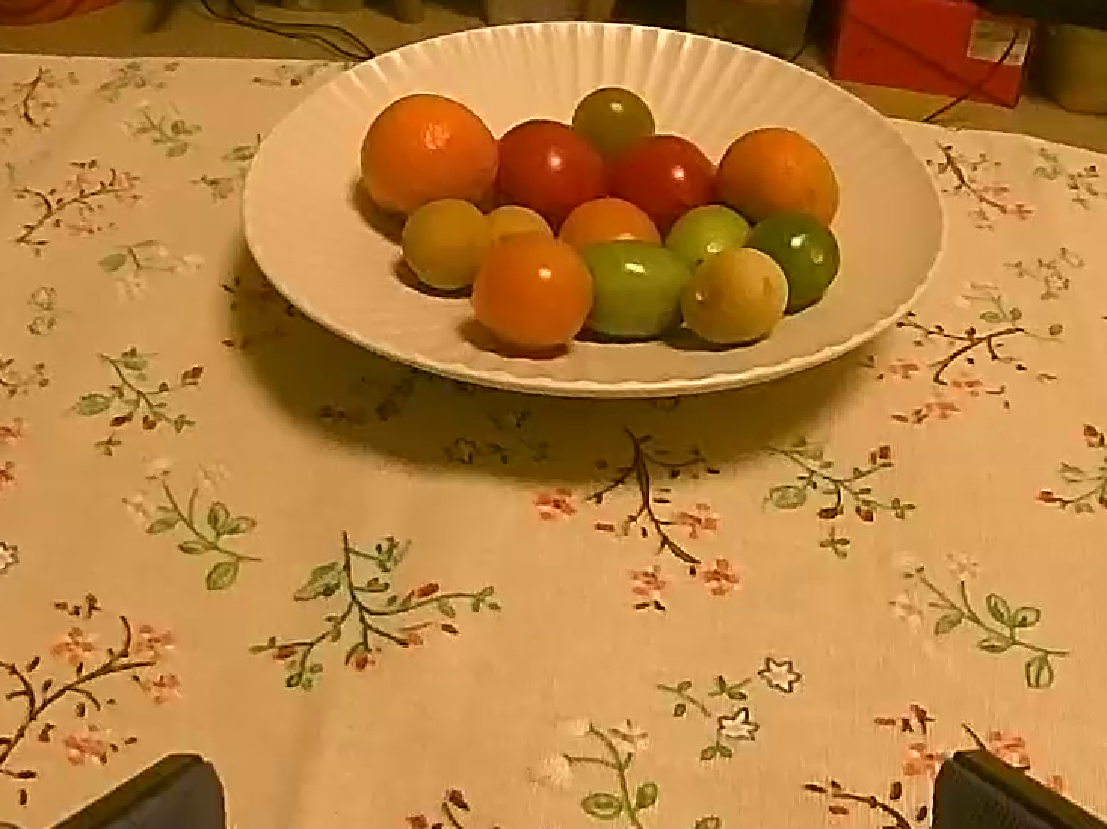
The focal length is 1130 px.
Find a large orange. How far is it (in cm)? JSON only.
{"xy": [428, 154], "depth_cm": 31.1}
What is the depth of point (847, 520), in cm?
28.2
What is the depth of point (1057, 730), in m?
0.233
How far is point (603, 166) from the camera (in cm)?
34.1
